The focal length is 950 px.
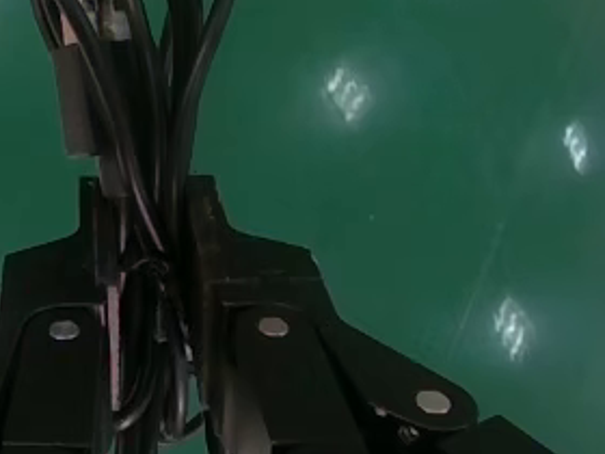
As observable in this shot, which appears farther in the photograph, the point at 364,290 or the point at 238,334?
the point at 364,290

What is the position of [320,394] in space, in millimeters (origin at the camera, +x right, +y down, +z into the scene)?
(2, 18, 106)

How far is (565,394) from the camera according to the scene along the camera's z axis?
190.1 cm

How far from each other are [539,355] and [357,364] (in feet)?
5.950

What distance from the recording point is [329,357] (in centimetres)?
11.7

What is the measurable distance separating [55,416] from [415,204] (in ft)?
5.304

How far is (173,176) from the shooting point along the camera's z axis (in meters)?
0.150

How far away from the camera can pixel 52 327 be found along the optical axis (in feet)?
0.368

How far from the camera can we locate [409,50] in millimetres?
1763

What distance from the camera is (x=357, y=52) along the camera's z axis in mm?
1664

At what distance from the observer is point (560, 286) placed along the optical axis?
1963mm

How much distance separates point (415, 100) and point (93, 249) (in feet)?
5.396

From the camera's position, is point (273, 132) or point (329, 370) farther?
point (273, 132)

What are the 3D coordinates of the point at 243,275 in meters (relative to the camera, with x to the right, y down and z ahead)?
(-0.008, 0.007, 0.130)

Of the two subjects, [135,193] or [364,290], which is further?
[364,290]

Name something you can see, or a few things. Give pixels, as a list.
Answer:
- cord (117, 39)

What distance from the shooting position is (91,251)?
0.449 ft

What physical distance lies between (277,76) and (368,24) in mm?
262
